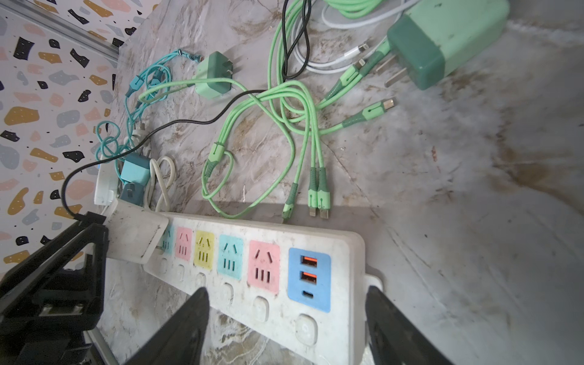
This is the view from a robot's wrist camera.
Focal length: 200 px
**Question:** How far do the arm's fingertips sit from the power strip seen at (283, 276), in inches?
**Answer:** 2.1 inches

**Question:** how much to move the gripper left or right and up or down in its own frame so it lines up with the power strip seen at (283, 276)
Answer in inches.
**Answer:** 0.2 inches to the left, then 1.4 inches down

